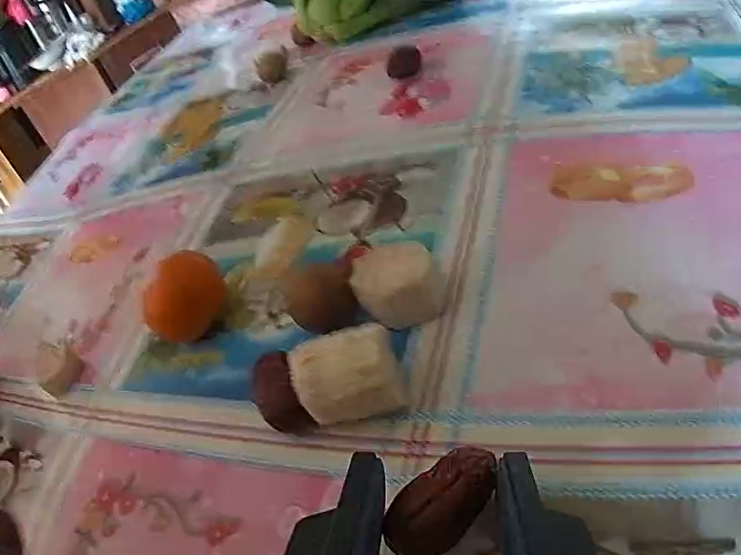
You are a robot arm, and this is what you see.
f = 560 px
### Is a gripper opening of 3 centimeters too small to fit around the brown nut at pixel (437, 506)? Write 1 for yes and 0 for no.
0

### Taking the small brown fruit at pixel (316, 292) as reference, does the orange fruit at pixel (183, 301) lie to the right or left of it in the picture?
left

### The brown nut is the goal; which way does the small brown fruit at pixel (316, 292) move relative to the camera: farther or closer?
closer

